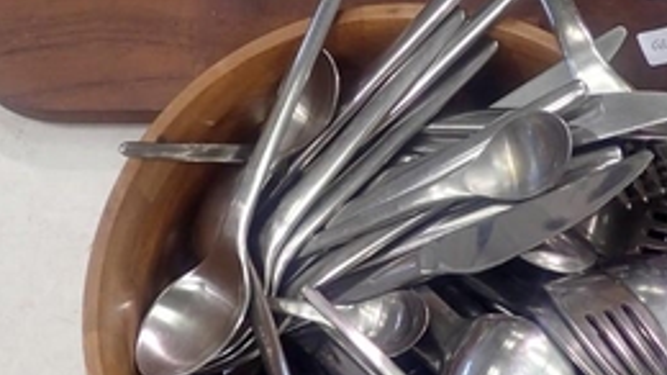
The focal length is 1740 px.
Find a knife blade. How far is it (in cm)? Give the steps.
Position in the image: (504, 229)
Edge pixels: (334, 299), (650, 160)
Size in pixels = √((650 − 334)² + (299 − 160)²) = 345 px
Physical size ≈ 13.2 cm
Depth = focal length × physical size ÷ size in pixels = 1740 × 13.2 ÷ 345 = 66.6 cm
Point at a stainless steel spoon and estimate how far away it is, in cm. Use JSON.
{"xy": [224, 268], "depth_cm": 69.9}
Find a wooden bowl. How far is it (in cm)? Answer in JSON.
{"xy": [162, 252], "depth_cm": 71.9}
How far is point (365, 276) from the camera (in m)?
0.694
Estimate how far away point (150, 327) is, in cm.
69.3
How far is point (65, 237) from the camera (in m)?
0.827
